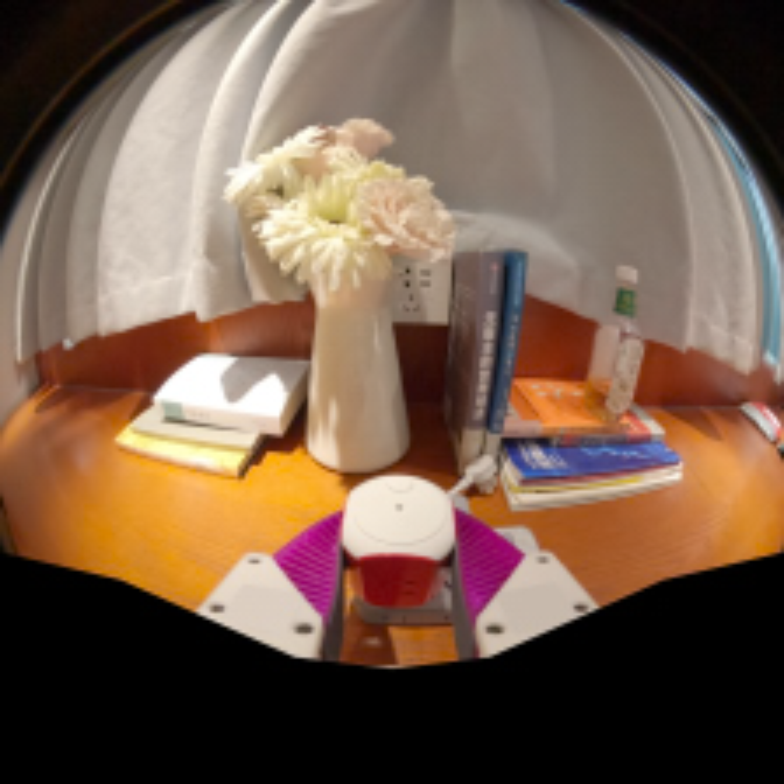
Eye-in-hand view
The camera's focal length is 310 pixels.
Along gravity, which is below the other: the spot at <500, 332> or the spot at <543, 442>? the spot at <543, 442>
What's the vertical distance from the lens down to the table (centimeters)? approximately 24 cm
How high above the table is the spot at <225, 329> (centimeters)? approximately 13 cm
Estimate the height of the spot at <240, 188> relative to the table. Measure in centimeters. approximately 32 cm
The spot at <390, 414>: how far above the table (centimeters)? approximately 7 cm
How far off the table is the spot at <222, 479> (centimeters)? approximately 0 cm
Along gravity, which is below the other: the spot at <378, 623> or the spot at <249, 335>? the spot at <378, 623>
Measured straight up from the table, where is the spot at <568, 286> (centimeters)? approximately 22 cm
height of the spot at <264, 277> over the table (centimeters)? approximately 22 cm
